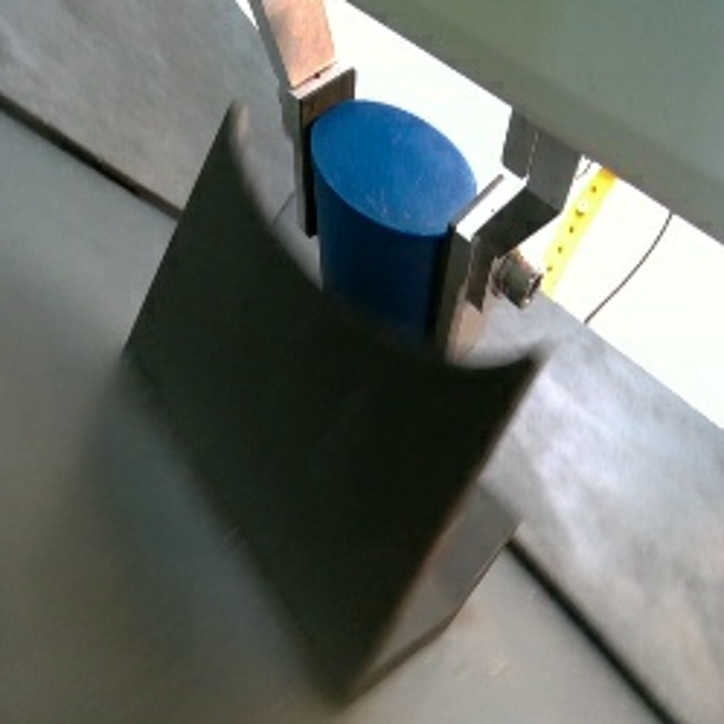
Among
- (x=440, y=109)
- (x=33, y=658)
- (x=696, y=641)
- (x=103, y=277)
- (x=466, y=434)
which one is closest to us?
(x=33, y=658)

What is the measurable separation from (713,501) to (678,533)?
4.1 cm

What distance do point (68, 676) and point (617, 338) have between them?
0.56 meters

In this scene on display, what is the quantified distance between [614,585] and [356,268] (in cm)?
26.2

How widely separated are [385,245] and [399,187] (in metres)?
0.02

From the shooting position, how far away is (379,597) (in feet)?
0.34

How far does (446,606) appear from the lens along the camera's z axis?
16.2 centimetres

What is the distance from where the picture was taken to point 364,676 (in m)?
0.11

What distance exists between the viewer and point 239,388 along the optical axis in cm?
13.3

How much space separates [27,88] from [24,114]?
1.3 cm

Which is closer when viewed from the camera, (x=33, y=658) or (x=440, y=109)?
(x=33, y=658)

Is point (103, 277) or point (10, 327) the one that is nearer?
point (10, 327)

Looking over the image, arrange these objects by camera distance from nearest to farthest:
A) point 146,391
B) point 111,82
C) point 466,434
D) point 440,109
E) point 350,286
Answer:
point 466,434, point 350,286, point 146,391, point 111,82, point 440,109

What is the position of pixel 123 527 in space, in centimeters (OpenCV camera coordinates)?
(-5.3, 2.8, 10.0)

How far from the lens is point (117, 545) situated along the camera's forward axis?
0.10 metres

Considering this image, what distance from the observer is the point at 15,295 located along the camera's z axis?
13.7 cm

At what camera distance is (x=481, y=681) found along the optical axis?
153mm

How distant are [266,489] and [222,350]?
0.120 ft

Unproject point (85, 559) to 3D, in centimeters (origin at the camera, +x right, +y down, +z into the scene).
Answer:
(-5.4, 2.9, 8.7)

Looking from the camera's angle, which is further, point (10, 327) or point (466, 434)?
point (10, 327)

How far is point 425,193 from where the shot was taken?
12.0 centimetres

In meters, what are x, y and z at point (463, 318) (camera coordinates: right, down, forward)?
(0.026, -0.008, 0.115)

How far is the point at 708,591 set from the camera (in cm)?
28.7
